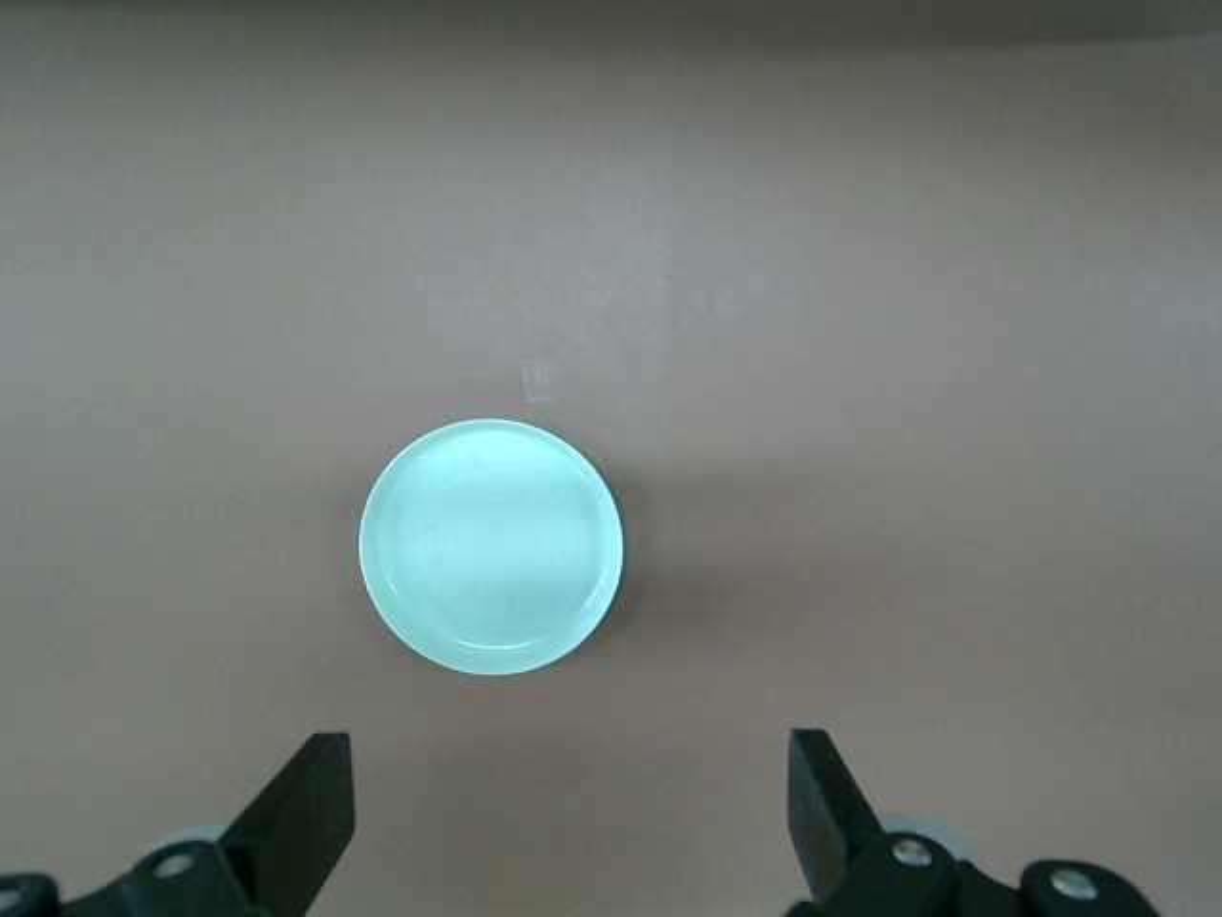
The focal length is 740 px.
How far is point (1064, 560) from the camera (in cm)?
54.6
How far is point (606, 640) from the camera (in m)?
0.547
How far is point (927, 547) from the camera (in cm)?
54.3
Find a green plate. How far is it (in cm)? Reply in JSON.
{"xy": [489, 524], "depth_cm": 53.3}
